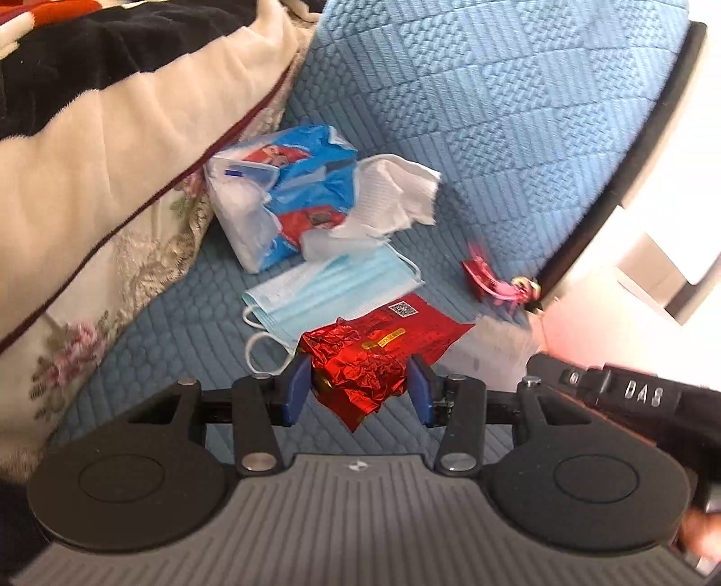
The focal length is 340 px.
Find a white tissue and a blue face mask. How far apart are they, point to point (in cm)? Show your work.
White tissue: at (392, 194), depth ≈ 33.4 cm
Blue face mask: at (329, 289), depth ≈ 28.1 cm
Gap across the image ≈ 11.2 cm
Depth gap = 33.4 − 28.1 = 5.3 cm
Straight-line distance = √(gap across the image² + depth gap²) = √(11.2² + 5.3²) = 12.4 cm
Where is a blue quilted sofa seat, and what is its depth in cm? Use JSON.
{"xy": [473, 149], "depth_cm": 31.6}
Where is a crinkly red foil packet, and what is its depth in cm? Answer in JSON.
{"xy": [361, 361], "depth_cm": 15.1}
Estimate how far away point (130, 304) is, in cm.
18.7
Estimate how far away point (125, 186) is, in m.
0.131
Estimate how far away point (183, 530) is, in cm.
3.8
